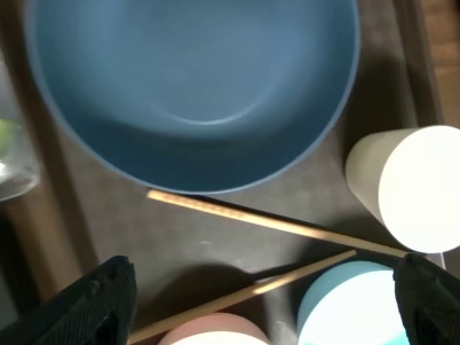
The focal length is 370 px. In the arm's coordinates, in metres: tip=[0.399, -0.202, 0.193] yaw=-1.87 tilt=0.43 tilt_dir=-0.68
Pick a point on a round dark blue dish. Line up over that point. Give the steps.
Round dark blue dish: pixel (192, 29)
Spot straight below the gripper: (222, 180)
Gap right in the picture: about -0.019 m
Gap up in the picture: about 0.105 m
Picture right, in the arm's axes = (cos(yaw), sin(yaw)) = (cos(-1.87), sin(-1.87)) = (-0.295, -0.956)
Picture up, in the arm's axes = (-sin(yaw), cos(yaw)) = (0.956, -0.295)
Move = gap right * picture right + gap up * picture up = -0.019 * (-0.295, -0.956) + 0.105 * (0.956, -0.295) = (0.106, -0.013) m
Goal = tip + move = (0.399, -0.202) + (0.106, -0.013) = (0.505, -0.215) m
Length of the move = sqrt(0.106^2 + (-0.013)^2) = 0.107 m
Lined up to begin with (within 0.02 m)? 0.107 >= 0.02, so no
